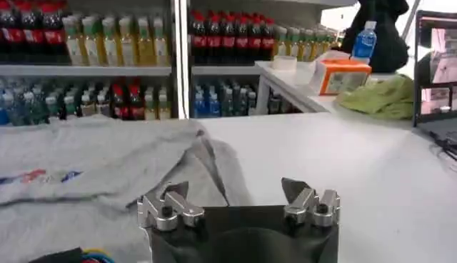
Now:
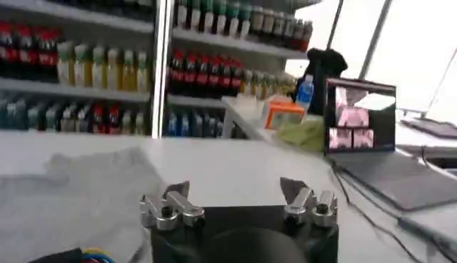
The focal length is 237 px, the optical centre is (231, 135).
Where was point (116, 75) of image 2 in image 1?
[131, 48]
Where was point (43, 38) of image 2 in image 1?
[46, 13]
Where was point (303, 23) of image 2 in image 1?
out of view
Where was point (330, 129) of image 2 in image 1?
[422, 89]
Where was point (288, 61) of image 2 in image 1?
[323, 12]
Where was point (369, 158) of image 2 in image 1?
out of view
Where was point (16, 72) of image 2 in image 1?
[25, 56]
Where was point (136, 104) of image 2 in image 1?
[157, 79]
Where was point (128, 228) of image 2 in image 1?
out of view
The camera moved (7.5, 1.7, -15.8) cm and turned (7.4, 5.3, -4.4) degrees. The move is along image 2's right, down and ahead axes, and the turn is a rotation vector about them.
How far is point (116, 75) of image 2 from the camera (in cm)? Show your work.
Same point in image 1: (131, 48)
Lens distortion: small
With the camera's turn undone = (131, 48) rotated by (-7.4, -5.3, 4.4) degrees = (115, 70)
Parallax in y = 70 - 75 = -5 px, too small to triangulate
Depth ~ 123.1 cm
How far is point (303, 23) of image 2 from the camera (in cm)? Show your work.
Same point in image 1: out of view, so can't triangulate
Depth ~ 146.6 cm
